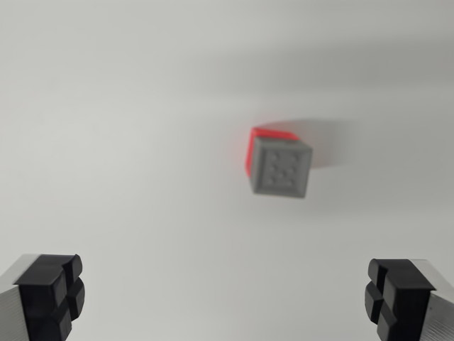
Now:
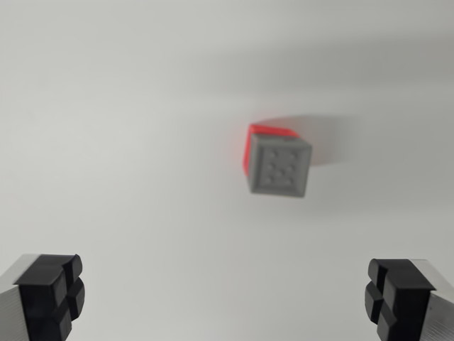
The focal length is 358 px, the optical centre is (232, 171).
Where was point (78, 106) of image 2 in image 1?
[85, 110]
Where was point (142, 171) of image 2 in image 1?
[147, 173]
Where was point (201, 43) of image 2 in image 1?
[205, 49]
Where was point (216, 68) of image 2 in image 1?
[220, 73]
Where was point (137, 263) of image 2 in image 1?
[142, 262]
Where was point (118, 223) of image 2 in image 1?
[124, 223]
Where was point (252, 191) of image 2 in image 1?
[255, 192]
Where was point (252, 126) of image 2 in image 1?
[254, 129]
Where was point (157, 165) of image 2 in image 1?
[161, 166]
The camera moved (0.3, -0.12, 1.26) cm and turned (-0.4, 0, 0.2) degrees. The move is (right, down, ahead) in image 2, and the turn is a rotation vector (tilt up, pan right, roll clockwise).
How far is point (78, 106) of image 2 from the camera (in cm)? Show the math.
Match in image 1: (85, 110)
Lens distortion: small
Without the rotation = (85, 110) rotated by (0.4, 0, -0.2) degrees = (85, 108)
Shift in x = 85 - 78 = 7 px, too small to triangulate
Depth by eye ~ 43.8 cm
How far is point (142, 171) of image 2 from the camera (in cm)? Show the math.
Match in image 1: (147, 173)
Lens distortion: small
Without the rotation = (147, 173) rotated by (0.4, 0, -0.2) degrees = (147, 171)
Shift in x = 147 - 142 = 5 px, too small to triangulate
Depth by eye ~ 45.8 cm
